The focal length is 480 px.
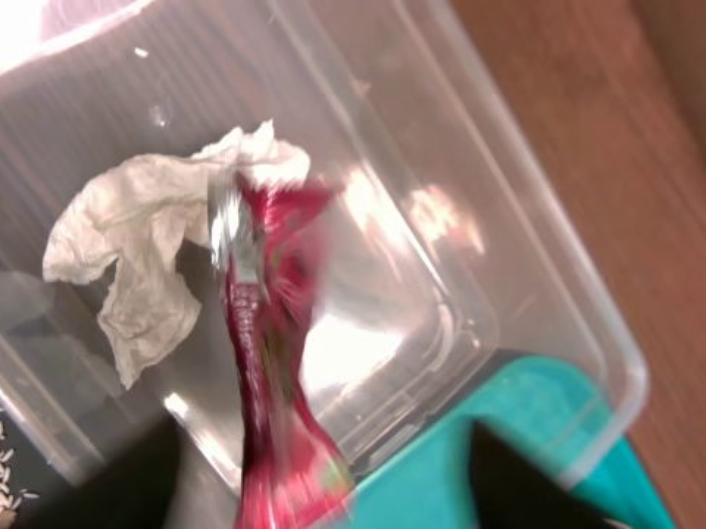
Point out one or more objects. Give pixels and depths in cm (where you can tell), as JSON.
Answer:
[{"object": "clear tub", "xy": [561, 310]}, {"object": "red wrapper", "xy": [274, 369]}, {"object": "crumpled tissue", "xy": [141, 250], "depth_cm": 21.1}]

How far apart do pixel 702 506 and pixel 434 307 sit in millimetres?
274

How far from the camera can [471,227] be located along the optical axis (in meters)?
0.301

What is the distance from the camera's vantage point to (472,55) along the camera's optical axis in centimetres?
30.7

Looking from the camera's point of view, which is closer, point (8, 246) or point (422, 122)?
point (8, 246)

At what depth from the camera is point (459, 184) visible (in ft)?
0.983

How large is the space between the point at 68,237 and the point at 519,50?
0.954ft

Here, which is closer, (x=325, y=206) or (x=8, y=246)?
(x=8, y=246)

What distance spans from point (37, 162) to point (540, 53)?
0.308m

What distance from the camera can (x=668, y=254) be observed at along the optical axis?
35.9 cm

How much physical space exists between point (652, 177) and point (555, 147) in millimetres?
88

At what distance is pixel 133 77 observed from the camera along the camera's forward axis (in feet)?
0.761

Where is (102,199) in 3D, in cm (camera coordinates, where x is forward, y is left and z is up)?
(20.4, 11.1, 2.9)

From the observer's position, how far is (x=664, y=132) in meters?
0.360

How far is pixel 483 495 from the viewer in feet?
0.249

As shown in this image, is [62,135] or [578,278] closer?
[62,135]

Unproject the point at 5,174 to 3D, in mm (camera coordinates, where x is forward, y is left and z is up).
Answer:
(212, 162, 42)

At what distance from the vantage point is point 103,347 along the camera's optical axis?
225mm
